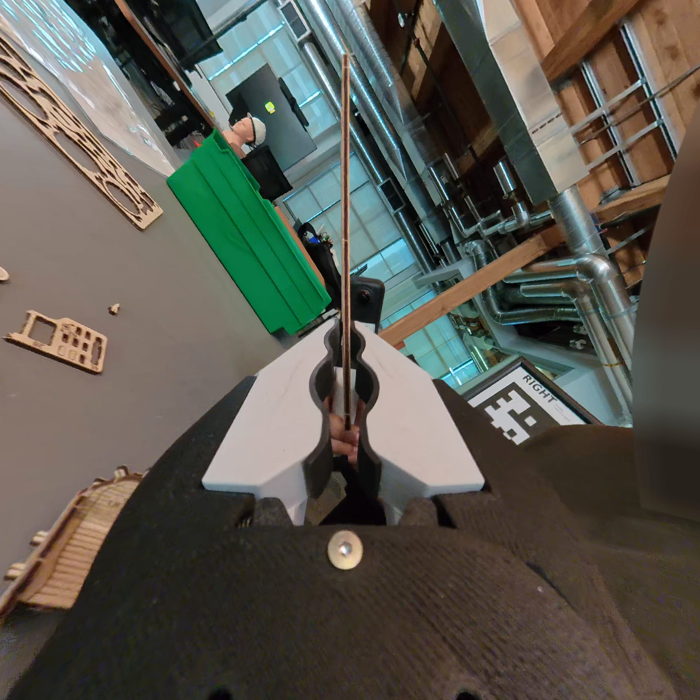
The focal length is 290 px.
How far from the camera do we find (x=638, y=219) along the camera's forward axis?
8.105 ft

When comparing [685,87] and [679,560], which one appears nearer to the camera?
[679,560]

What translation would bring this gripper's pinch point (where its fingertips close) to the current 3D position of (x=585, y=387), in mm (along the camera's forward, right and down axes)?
(2541, 2162, 361)

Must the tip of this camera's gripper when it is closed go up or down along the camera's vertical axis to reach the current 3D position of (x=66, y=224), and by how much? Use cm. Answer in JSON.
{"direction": "up", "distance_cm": 7.0}

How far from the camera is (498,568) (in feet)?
0.157

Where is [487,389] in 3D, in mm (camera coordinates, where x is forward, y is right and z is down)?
(820, 384, 111)

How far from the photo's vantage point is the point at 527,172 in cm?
235.7

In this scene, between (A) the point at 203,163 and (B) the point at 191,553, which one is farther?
(A) the point at 203,163

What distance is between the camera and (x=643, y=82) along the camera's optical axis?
204.1 cm

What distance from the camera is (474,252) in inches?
154.14

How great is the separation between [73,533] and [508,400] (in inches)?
34.00

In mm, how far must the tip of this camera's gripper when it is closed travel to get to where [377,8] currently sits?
5748

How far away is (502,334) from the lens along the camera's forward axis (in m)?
4.202

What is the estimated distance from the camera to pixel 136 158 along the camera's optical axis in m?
0.374

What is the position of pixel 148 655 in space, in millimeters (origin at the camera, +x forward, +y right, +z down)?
(39, -27, 41)

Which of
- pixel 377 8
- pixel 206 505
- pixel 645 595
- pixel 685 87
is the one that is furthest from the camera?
pixel 377 8

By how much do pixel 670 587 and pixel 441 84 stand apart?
5.004 meters

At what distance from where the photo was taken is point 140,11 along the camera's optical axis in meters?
1.666

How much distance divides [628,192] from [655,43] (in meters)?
0.910

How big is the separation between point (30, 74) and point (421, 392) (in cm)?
42.8

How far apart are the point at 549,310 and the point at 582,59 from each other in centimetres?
206.0

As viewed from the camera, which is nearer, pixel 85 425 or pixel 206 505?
pixel 206 505

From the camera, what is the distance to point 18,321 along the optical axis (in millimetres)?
135

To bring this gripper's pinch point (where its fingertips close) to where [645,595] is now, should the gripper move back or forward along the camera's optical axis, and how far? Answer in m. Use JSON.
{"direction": "forward", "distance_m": 0.026}

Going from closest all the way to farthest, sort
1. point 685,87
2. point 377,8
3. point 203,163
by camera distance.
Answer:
1. point 203,163
2. point 685,87
3. point 377,8

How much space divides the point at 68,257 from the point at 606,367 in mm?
3262

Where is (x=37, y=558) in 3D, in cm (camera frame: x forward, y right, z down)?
(8.1, -8.6, 5.7)
